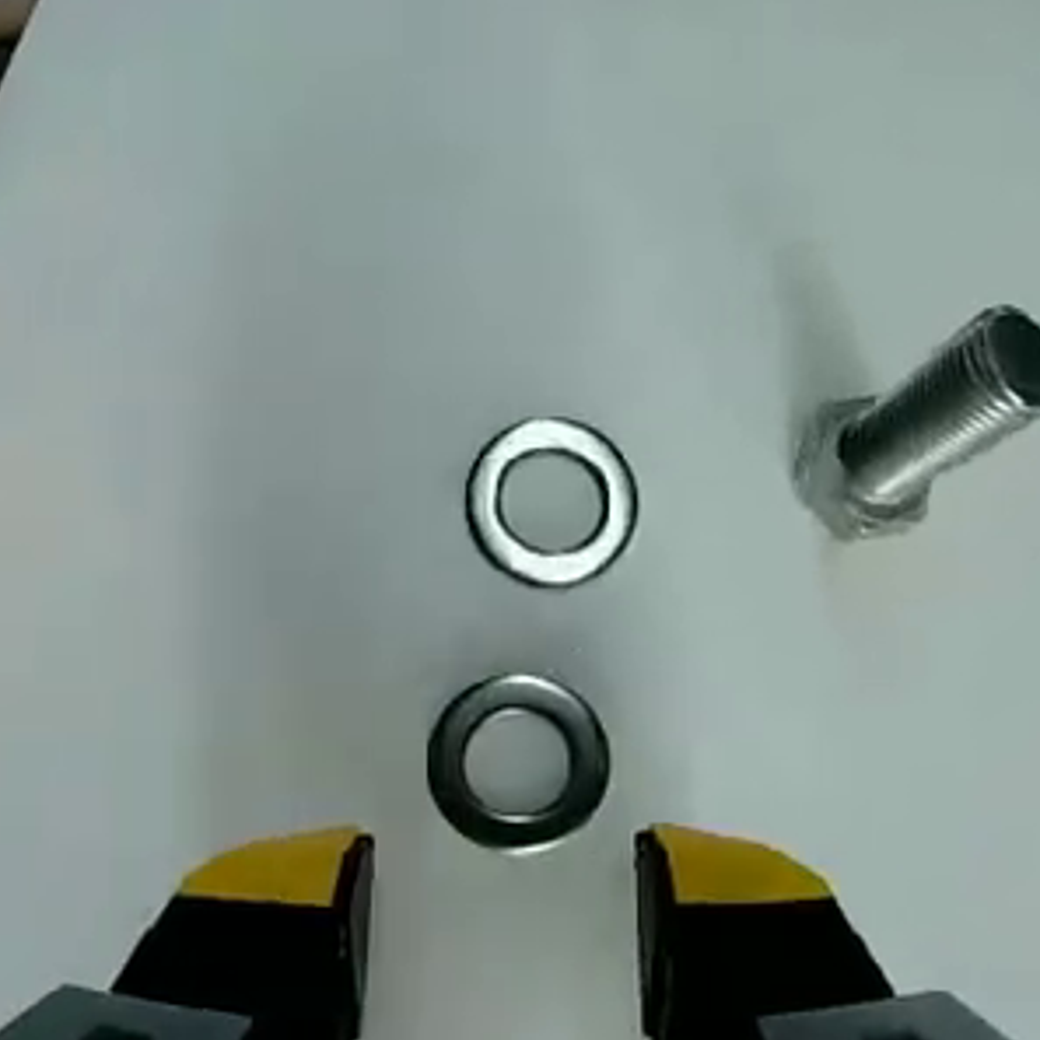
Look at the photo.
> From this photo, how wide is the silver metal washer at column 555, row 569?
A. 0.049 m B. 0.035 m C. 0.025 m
B. 0.035 m
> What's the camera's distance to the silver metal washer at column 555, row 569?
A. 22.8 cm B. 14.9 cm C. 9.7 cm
B. 14.9 cm
